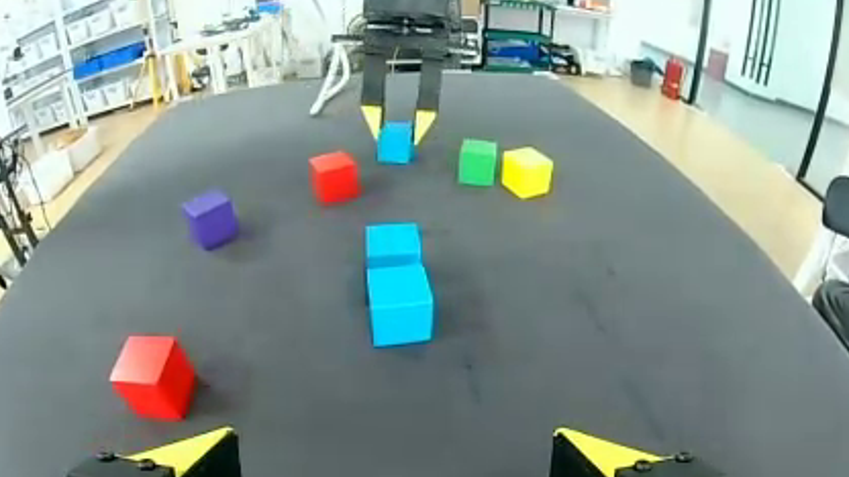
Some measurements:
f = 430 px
Q1. Does `assert z(the red cube @ (150,376)) <= z(the yellow cube @ (527,172))` pass, with z the distance along the camera's optical axis?
A1. Yes

Q2. Assuming the light-blue cube @ (401,294) and the yellow cube @ (527,172) were identical in real size, which would cover more pixels, the yellow cube @ (527,172) or the light-blue cube @ (401,294)?
A2. The light-blue cube

Q3. If y coordinates were measured upward from the bottom edge of the photo, which of the blue cube @ (394,135) or the red cube @ (150,376) would have the larger y?
A3. The blue cube

Q4. Which is safer from a crop that removes the bottom part of the photo, the light-blue cube @ (401,294) or the green cube @ (476,166)?
A4. The green cube

Q5. If the image were displayed upside down on a monitor, which of the red cube @ (150,376) or the yellow cube @ (527,172) would a viewer see further up the screen?
A5. The red cube

Q6. Someone says the green cube @ (476,166) is farther from the camera than the red cube @ (150,376). Are they right?
A6. Yes

